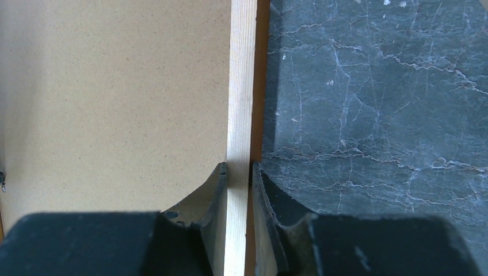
State the distance between the gripper fingertips and the plain brown board at (x=114, y=83). Use m. A rough figure will do. Answer in JSON.
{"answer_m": 0.12}

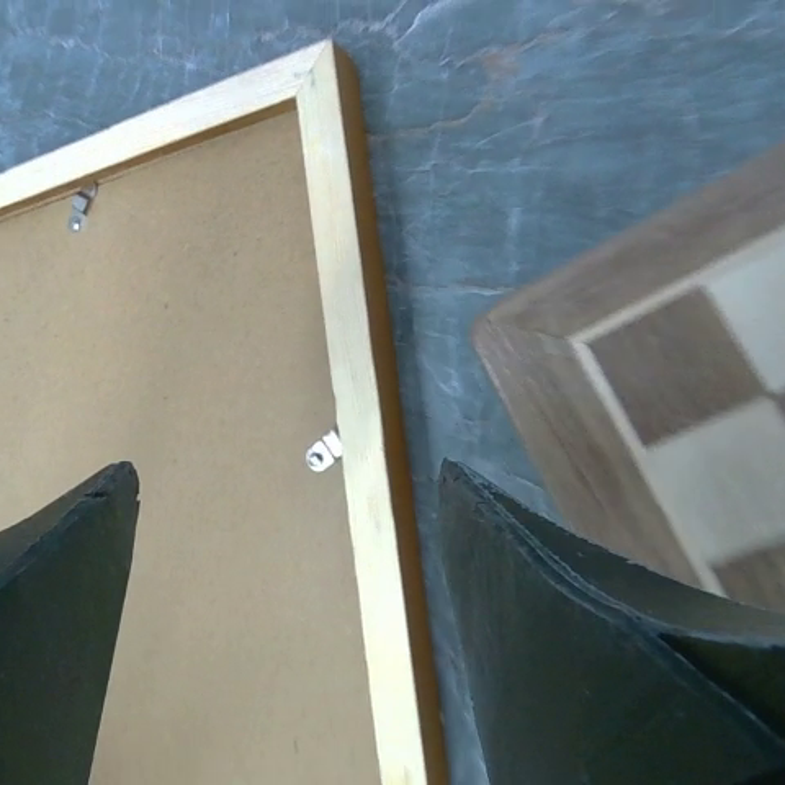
State the distance between the gripper fingertips and the board at (x=36, y=350). Use m. A rough figure will do. Answer in JSON.
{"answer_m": 0.20}

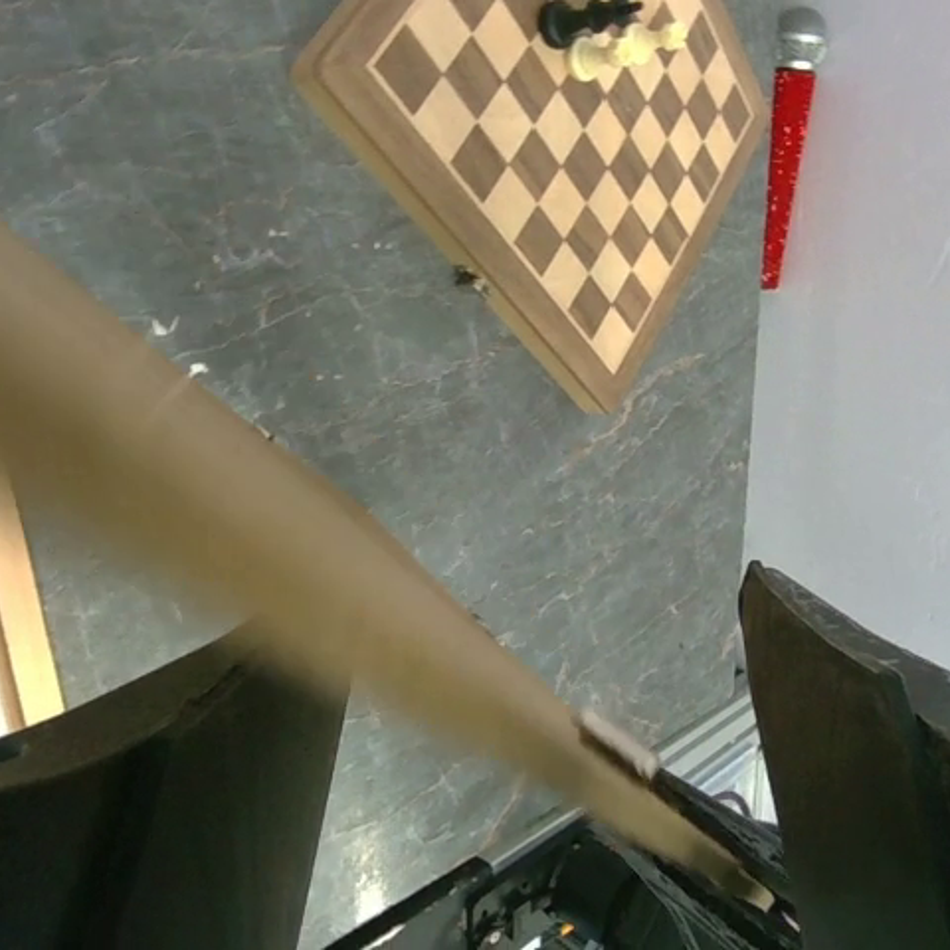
State the distance between the gripper fingertips and the board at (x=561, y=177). Use m. A rough figure will do. Answer in JSON.
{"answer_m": 0.41}

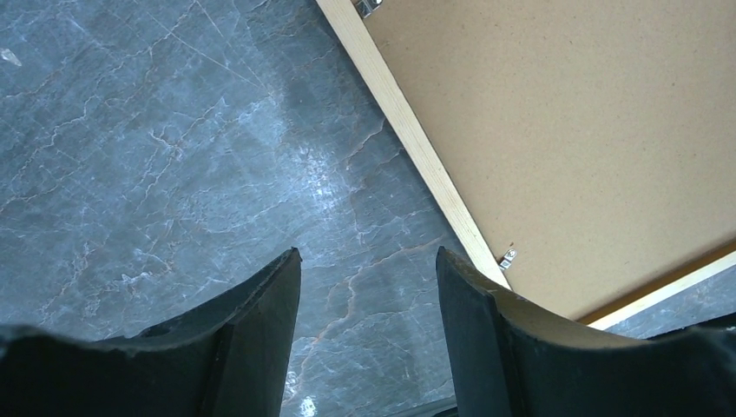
State the distance between the gripper fingertips and the small metal clip at (x=509, y=255). Use m. A rough figure will do. Answer in JSON.
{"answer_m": 0.18}

